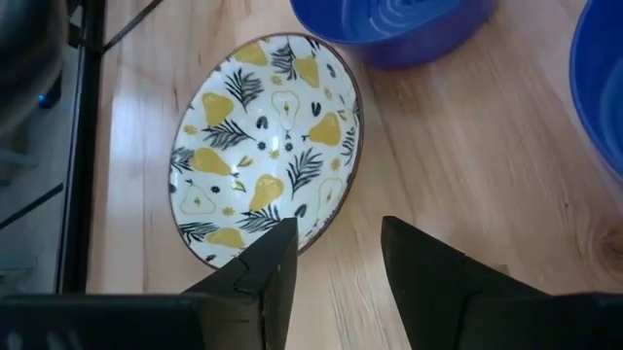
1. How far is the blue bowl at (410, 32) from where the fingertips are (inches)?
3.5 inches
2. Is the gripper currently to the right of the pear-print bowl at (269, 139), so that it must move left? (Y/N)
Y
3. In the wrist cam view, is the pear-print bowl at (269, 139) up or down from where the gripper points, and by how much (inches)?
0.4 inches up
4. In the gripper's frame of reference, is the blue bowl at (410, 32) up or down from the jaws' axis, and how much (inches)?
2.7 inches up
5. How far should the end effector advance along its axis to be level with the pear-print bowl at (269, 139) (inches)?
4.1 inches
